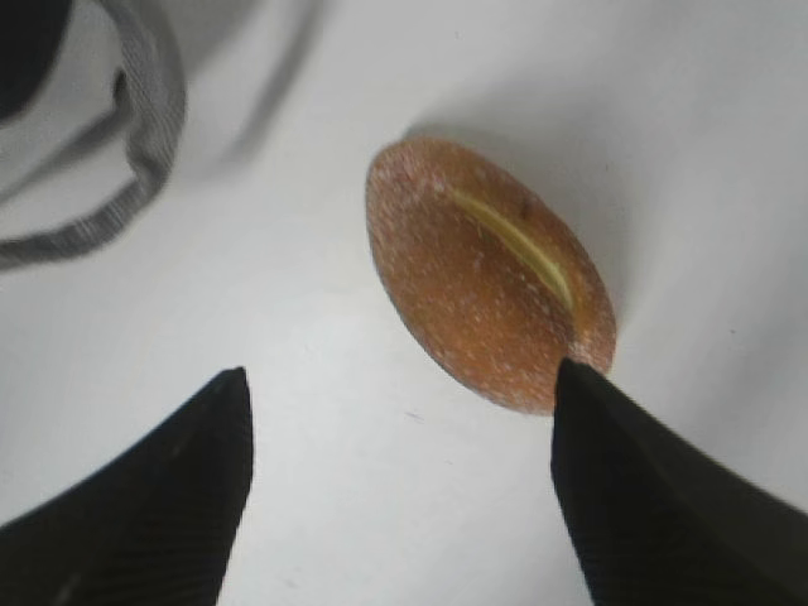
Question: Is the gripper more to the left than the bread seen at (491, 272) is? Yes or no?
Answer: yes

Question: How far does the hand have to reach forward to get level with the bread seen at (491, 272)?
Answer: 7.7 centimeters

